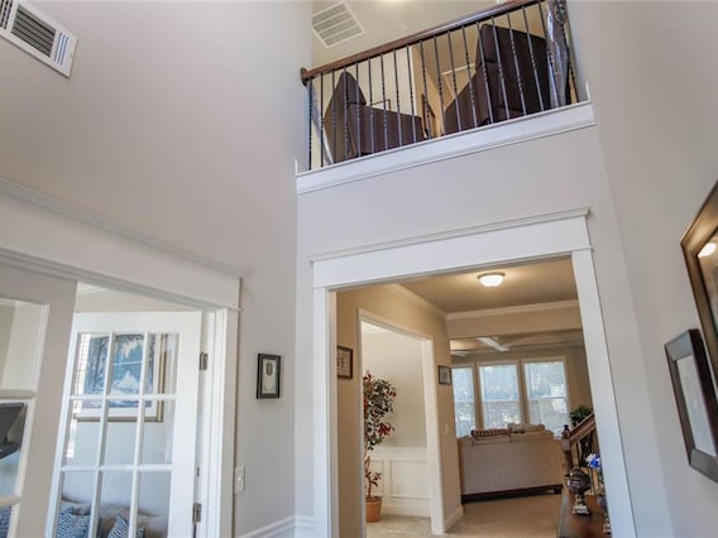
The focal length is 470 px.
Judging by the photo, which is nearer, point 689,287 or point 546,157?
point 689,287

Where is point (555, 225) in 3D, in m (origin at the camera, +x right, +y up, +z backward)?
(1.07, 0.24, -2.60)

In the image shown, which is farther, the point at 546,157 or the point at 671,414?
the point at 546,157

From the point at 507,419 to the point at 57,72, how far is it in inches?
456

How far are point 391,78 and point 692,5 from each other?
4620 mm

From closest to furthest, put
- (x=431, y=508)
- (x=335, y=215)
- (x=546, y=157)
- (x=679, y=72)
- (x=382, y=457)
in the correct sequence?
(x=679, y=72)
(x=546, y=157)
(x=335, y=215)
(x=431, y=508)
(x=382, y=457)

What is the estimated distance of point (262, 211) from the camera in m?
3.09

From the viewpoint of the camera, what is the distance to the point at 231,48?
10.2 feet

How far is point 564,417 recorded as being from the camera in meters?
11.1

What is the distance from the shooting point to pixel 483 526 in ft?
19.5

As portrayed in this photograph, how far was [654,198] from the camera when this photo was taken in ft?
5.48

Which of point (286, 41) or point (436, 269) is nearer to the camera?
point (436, 269)

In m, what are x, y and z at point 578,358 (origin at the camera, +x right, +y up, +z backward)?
(5.25, -2.13, -11.39)

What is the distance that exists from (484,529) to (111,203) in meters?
5.69

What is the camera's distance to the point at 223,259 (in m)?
2.71

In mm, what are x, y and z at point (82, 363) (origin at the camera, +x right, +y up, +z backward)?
(-1529, -521, -2617)

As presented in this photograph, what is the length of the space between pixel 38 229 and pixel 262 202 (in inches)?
58.6

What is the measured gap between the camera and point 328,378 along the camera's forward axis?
9.99 feet

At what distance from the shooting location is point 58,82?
6.36 ft

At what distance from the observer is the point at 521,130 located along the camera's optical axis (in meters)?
2.82

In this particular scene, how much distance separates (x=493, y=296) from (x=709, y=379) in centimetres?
457

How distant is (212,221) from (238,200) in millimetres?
288

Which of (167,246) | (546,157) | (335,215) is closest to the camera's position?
(167,246)
